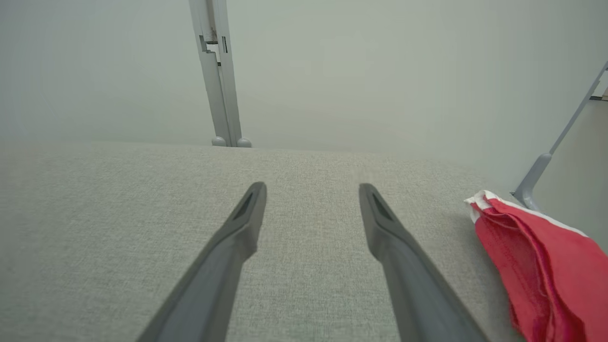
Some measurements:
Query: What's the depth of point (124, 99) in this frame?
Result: about 626 mm
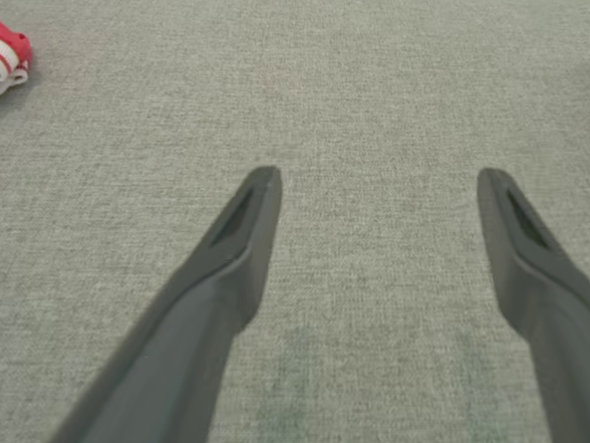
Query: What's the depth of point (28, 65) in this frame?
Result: about 234 mm
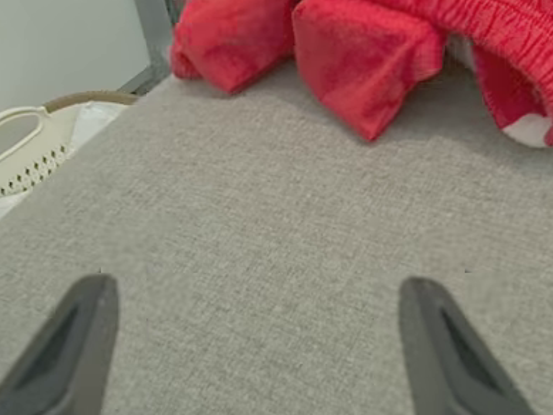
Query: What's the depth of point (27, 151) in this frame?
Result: about 830 mm
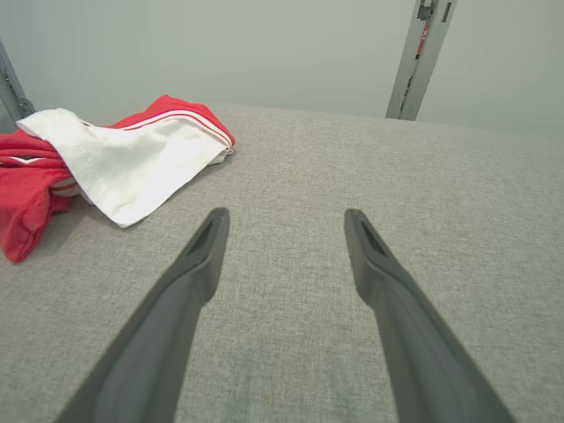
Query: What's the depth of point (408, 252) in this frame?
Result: about 211 mm
